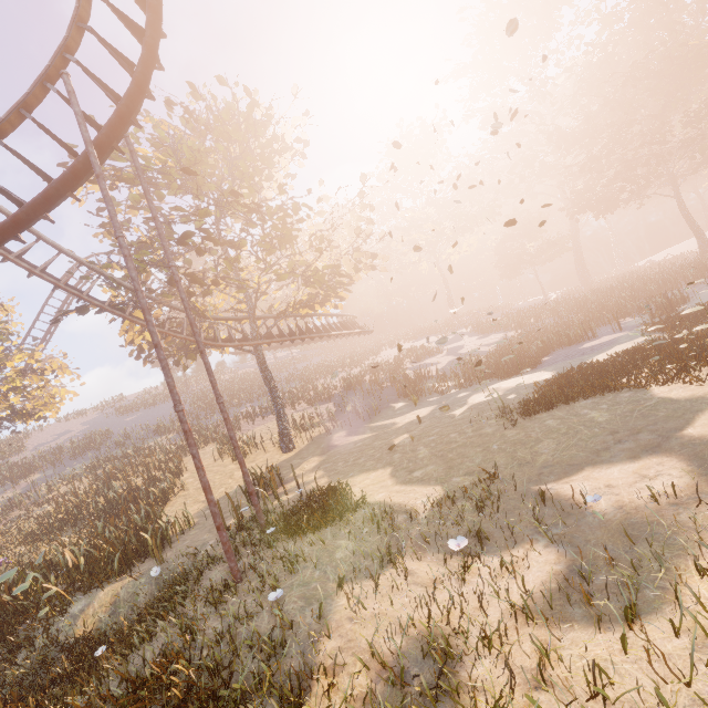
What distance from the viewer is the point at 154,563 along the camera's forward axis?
10719 mm

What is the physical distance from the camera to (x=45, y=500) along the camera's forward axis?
2500 centimetres

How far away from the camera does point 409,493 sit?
880 centimetres

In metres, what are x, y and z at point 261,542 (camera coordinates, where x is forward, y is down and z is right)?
(8.73, 4.65, -2.28)

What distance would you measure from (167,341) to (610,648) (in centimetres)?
2085

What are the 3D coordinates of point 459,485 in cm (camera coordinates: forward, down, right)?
(845, 313, 252)

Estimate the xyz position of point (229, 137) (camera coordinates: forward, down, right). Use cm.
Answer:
(1759, -1075, -619)

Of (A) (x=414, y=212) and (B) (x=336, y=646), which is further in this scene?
(A) (x=414, y=212)

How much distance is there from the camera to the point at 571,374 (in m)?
13.3

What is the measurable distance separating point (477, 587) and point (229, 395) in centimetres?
3853

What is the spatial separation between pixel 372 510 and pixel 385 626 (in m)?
3.29

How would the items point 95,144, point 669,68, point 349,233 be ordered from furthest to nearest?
point 669,68 → point 349,233 → point 95,144

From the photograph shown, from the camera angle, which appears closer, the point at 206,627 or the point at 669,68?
the point at 206,627

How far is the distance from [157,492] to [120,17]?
1845 cm

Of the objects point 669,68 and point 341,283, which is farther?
point 669,68

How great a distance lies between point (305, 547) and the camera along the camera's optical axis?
25.2ft

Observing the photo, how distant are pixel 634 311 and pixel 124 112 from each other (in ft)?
107

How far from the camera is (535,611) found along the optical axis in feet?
14.9

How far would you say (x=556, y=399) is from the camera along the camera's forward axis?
11086 mm

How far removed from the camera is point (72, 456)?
35000 mm

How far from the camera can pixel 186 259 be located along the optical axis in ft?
67.7

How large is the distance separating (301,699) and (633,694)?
3.50 metres

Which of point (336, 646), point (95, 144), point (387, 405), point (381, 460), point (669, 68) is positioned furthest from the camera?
point (669, 68)
